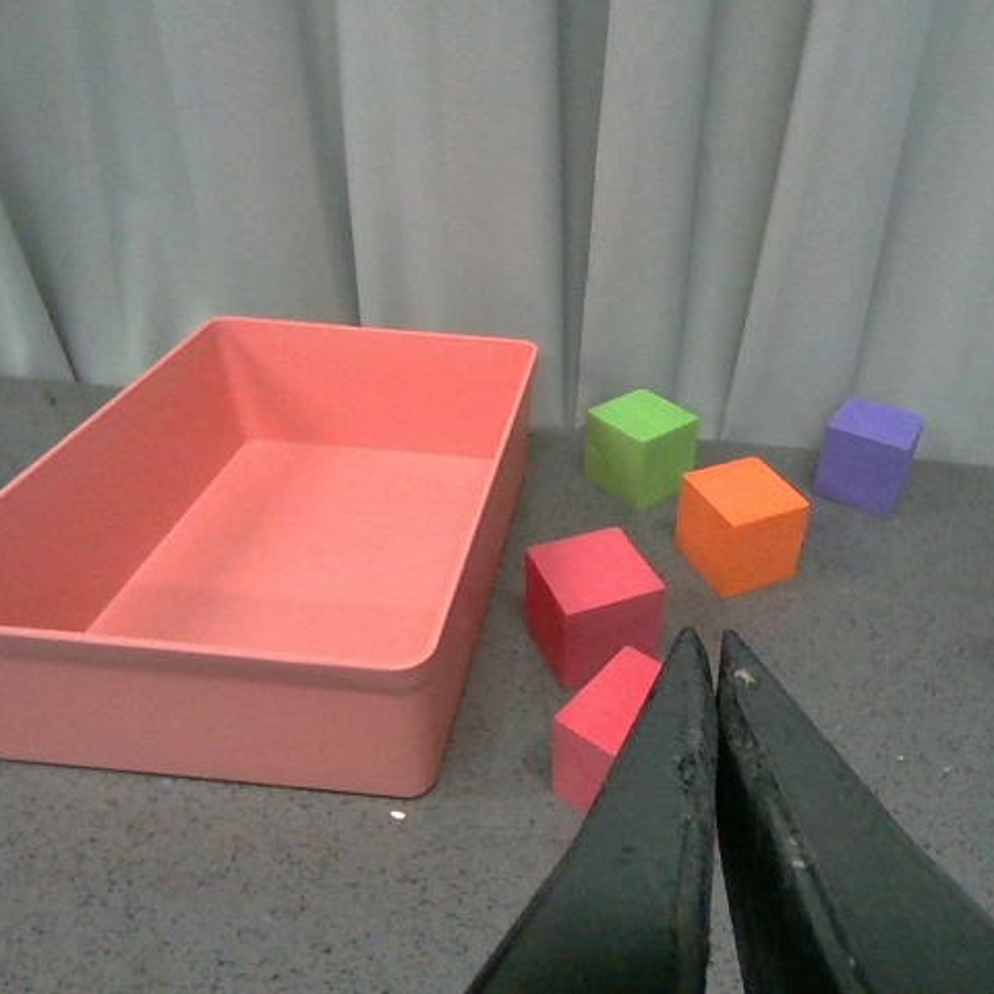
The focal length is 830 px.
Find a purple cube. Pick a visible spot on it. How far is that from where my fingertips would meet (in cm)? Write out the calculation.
Where the fingertips would meet: at (703, 659), depth: about 10.2 cm
Purple cube: at (872, 435), depth: about 60.3 cm
Forward = object depth - fingertip depth = 60.3 - 10.2 = 50.1 cm
Right of the fingertips: about 17.4 cm
Down from the fingertips: about -7.2 cm
Total distance = sqrt(forward^2 + right^2 + down^2) = sqrt(50.1^2 + 17.4^2 + (-7.2)^2) = 53.5 cm
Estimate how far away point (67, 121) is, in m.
0.618
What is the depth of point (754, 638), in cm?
50.5
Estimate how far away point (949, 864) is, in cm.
38.7
